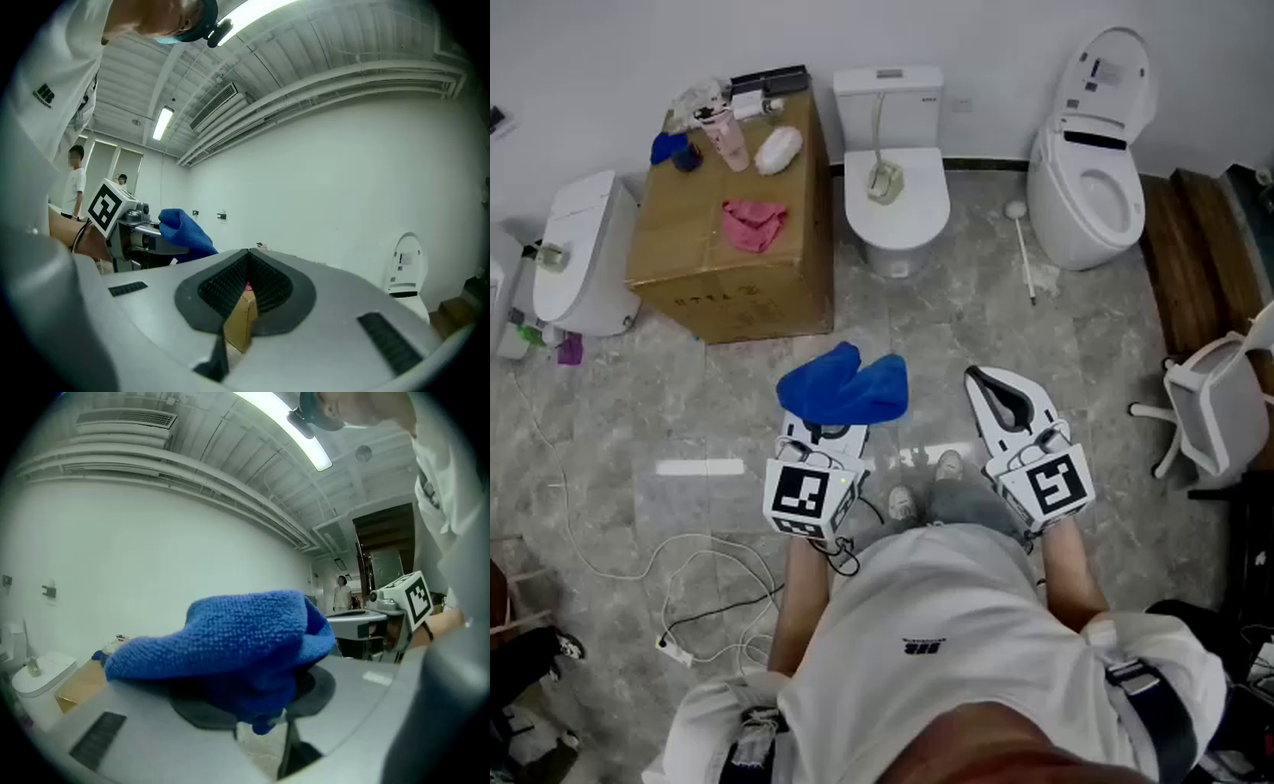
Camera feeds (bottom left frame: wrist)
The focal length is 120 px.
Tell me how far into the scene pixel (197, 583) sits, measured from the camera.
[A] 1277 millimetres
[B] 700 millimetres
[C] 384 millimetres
A

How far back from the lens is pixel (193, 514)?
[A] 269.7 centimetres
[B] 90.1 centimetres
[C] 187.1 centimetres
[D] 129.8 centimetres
D

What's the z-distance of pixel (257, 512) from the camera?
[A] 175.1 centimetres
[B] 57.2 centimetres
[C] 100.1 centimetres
A

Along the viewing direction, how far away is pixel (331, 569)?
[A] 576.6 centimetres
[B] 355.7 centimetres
B

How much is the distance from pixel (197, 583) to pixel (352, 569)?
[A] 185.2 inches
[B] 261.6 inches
A

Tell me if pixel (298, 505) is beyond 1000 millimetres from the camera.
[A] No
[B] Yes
B

